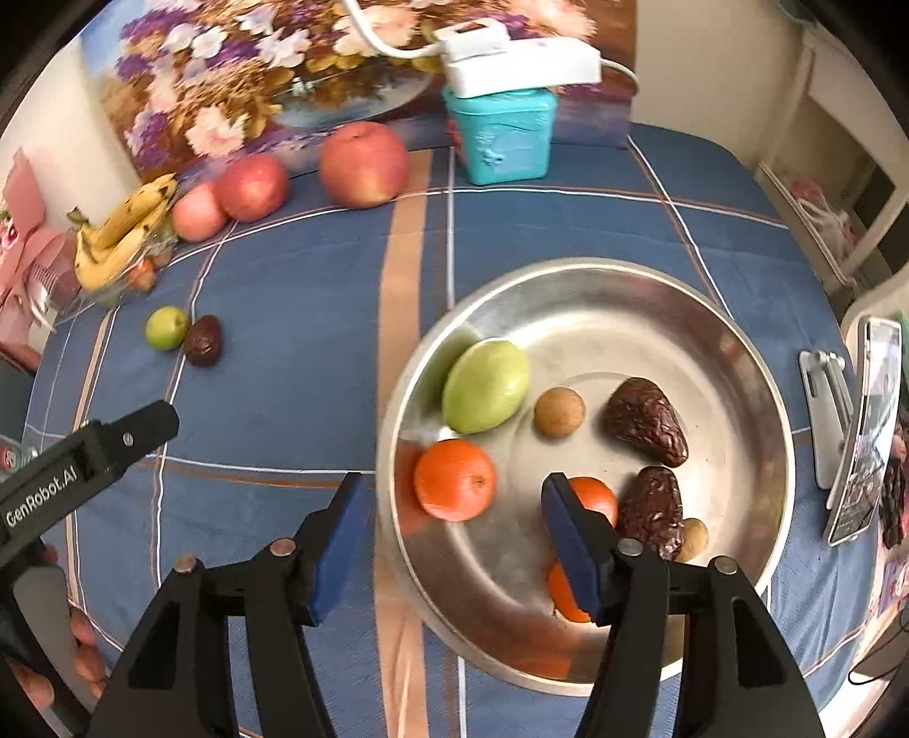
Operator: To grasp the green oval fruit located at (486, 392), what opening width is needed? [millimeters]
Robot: 38 millimeters
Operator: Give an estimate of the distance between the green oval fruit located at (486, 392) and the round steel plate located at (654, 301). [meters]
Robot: 0.118 meters
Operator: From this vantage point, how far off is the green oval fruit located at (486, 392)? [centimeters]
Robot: 15.9 centimeters
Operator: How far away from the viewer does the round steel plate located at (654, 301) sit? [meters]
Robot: 0.177 meters
